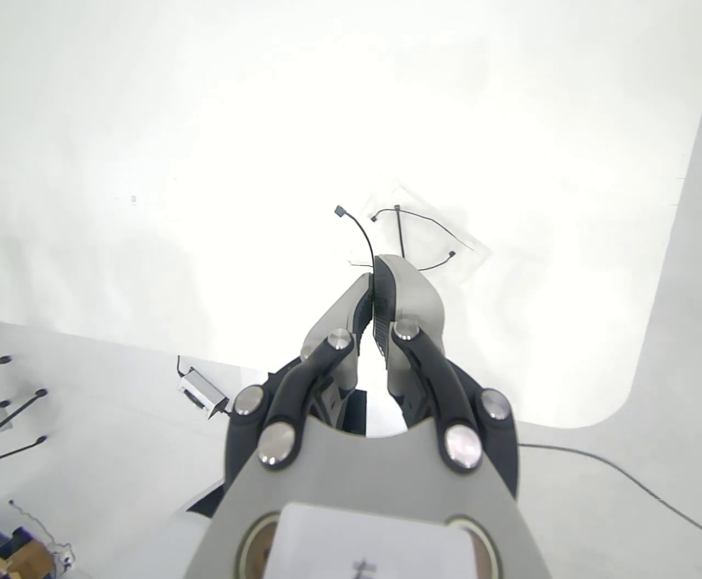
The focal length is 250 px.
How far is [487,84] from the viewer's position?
17.8 cm

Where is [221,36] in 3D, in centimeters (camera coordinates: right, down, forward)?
(-13.9, -21.6, 22.6)

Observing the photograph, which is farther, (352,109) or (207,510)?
(207,510)

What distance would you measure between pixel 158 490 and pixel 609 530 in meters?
2.65

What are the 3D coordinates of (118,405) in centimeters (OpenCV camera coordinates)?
(-172.0, 91.4, 165.9)

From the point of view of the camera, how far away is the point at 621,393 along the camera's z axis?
198 millimetres

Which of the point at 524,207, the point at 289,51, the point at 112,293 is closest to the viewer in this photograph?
the point at 524,207

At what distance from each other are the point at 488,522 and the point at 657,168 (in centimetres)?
23.6

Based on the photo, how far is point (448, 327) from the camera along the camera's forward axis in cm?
22.5

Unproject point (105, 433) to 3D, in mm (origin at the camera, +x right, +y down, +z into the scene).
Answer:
(-1963, 1195, 1789)

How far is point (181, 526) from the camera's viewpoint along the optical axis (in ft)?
1.16

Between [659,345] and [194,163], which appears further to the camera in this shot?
[659,345]

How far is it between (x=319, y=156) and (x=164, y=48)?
0.656 ft

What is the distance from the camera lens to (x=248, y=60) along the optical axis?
224 millimetres

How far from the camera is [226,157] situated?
25.2cm

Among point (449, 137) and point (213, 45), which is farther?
point (213, 45)

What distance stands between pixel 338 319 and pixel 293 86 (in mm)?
227

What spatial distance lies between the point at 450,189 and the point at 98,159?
423mm

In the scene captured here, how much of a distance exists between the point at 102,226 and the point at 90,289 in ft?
0.36

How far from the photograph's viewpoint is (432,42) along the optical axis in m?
0.18

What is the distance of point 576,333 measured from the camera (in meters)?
0.20

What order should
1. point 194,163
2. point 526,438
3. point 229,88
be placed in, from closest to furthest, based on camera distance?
point 229,88 → point 194,163 → point 526,438

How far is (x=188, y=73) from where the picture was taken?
24.3cm
